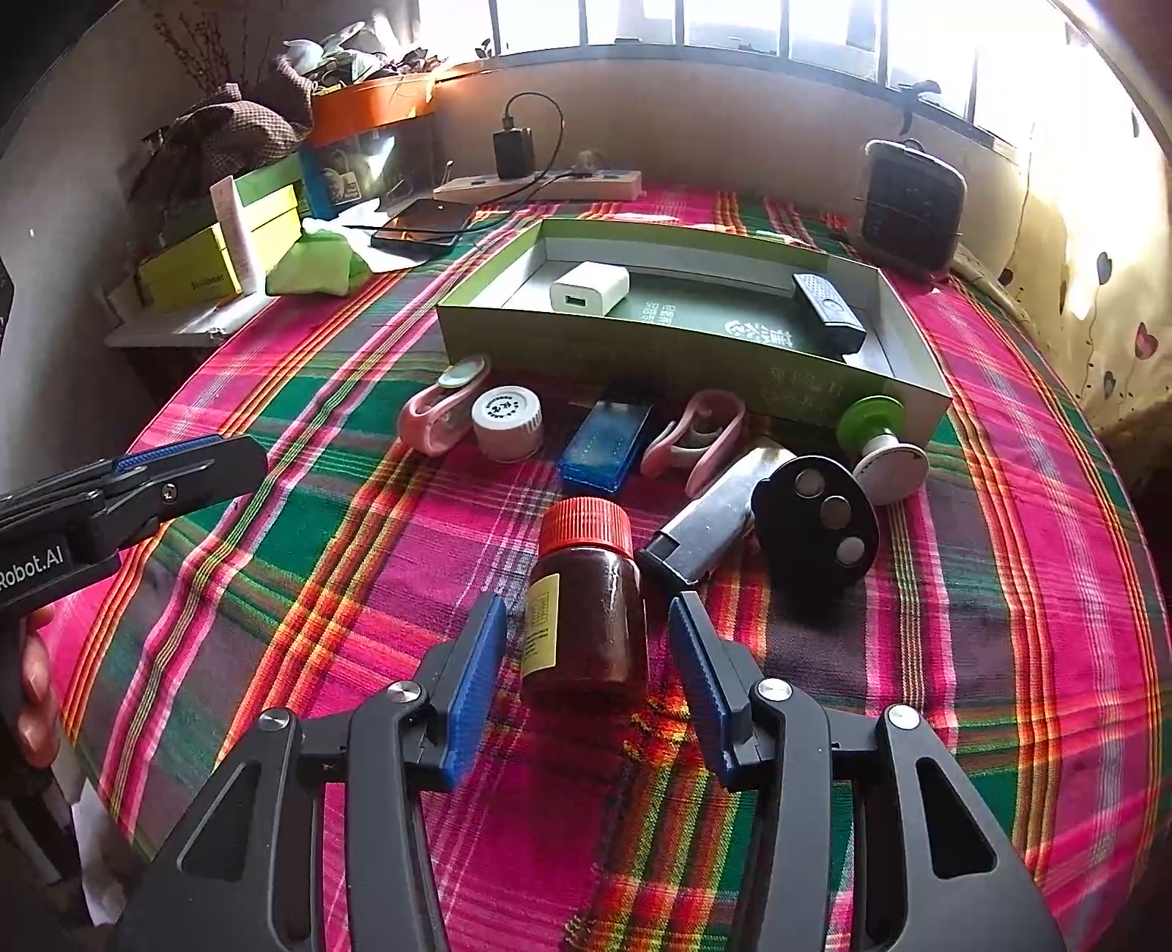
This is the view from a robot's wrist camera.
Quick one: is the brown bottle under 5 cm wide?
a. Yes
b. No
a
Work out whether the green box or the white charger is the more distant one.
a. the green box
b. the white charger
b
I'm trying to figure out if the brown bottle or the black remote is closer to the camera. Which?
a. the black remote
b. the brown bottle
b
